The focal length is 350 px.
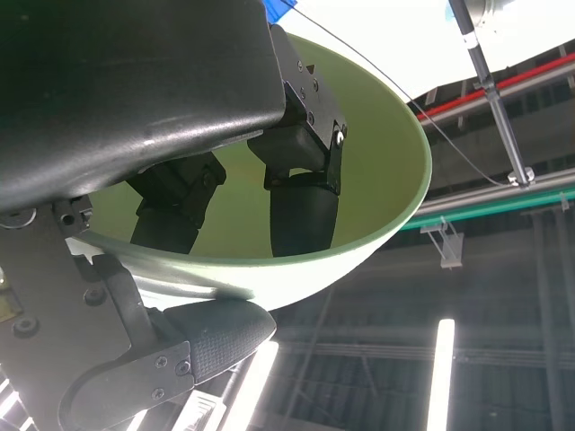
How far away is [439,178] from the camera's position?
12.211 feet

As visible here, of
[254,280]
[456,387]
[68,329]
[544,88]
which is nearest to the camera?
[68,329]

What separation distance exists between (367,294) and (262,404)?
169.7 cm

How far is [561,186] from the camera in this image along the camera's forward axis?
99.25 inches

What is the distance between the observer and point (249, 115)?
3.10 inches

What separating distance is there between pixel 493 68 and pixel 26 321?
2.197 m

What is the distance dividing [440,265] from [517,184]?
278.5 centimetres

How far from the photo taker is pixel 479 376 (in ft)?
9.443

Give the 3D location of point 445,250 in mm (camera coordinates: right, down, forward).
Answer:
(1519, 341, 3515)

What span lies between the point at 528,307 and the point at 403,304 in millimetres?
1097

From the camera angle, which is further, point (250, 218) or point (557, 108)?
point (557, 108)

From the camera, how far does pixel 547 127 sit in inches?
134.67

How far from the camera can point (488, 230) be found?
352.2cm

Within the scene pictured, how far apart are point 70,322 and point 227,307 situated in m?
0.042

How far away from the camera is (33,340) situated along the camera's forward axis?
66mm

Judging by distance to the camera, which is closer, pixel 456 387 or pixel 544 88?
pixel 456 387

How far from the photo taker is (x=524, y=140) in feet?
11.400

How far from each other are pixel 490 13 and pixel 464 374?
2.726 meters

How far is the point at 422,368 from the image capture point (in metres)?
3.279

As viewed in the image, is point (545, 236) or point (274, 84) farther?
point (545, 236)

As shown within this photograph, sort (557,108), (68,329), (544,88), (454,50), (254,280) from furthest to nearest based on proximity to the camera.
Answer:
(544,88)
(557,108)
(454,50)
(254,280)
(68,329)

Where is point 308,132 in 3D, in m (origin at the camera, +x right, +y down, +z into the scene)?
(0.005, -0.029, 0.120)

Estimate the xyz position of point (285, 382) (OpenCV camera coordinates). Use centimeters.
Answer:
(-9.5, 185.9, 391.9)
